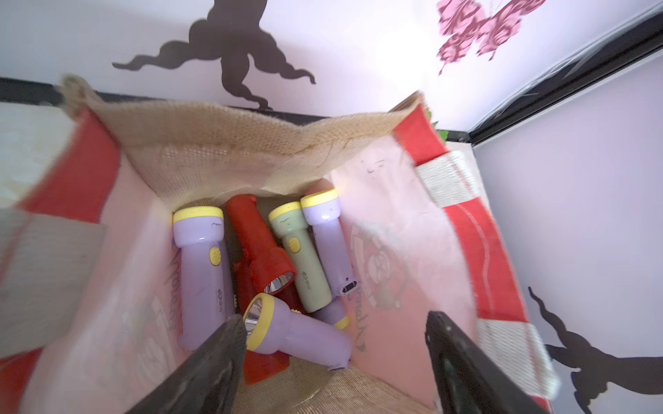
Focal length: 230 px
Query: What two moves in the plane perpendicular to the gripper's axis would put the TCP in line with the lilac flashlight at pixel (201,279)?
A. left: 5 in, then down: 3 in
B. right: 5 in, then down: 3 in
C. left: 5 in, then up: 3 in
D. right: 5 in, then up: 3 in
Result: A. left: 5 in, then down: 3 in
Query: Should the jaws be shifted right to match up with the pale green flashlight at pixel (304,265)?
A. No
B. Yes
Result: A. No
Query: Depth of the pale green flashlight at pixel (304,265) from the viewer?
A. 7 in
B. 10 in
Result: B. 10 in
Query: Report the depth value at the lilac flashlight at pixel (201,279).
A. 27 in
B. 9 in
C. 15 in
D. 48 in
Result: B. 9 in
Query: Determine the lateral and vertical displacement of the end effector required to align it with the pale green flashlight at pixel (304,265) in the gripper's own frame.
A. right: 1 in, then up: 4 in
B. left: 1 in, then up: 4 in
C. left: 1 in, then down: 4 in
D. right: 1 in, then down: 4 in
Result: C. left: 1 in, then down: 4 in
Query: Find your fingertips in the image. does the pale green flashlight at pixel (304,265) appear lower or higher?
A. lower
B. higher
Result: B. higher
